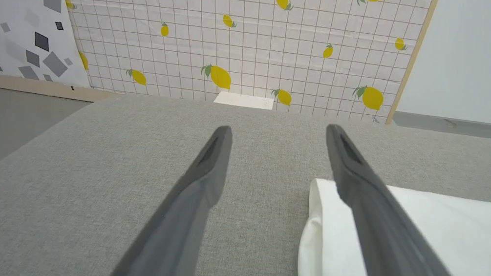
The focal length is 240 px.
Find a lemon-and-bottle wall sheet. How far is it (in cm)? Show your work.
Location: (202, 23)
Edge pixels: (70, 11), (413, 51)
Size in the image = √((413 − 70)² + (51 − 11)²) = 345 px
Actual size ≈ 124.3 cm
Distance from the camera = focal length × actual size / size in the image = 240 × 124.3 / 345 = 86.5 cm
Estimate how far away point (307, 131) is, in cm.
37.5
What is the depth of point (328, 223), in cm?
20.5
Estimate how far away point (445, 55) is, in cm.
97.5
